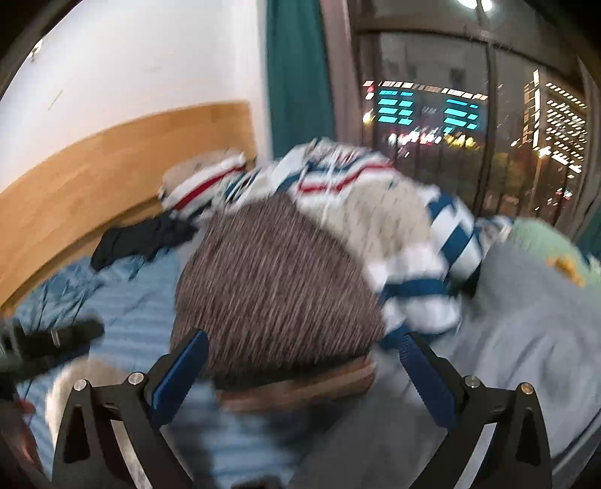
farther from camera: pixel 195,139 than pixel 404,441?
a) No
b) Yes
b)
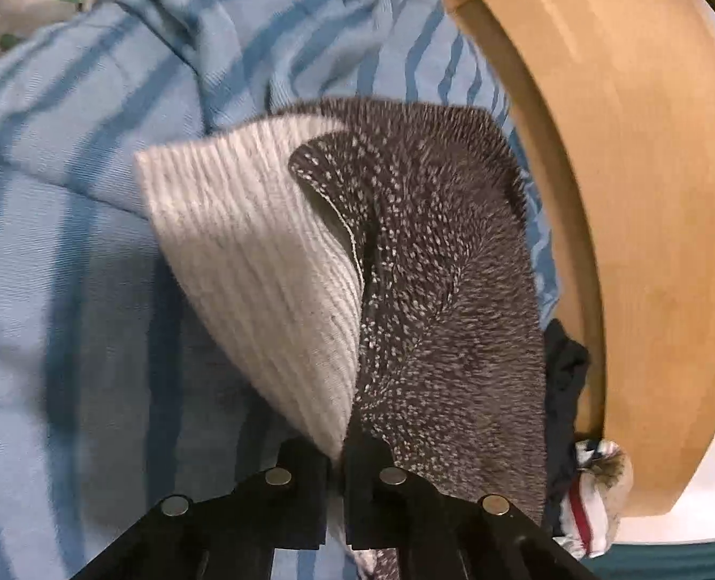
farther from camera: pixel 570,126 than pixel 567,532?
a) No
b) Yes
a)
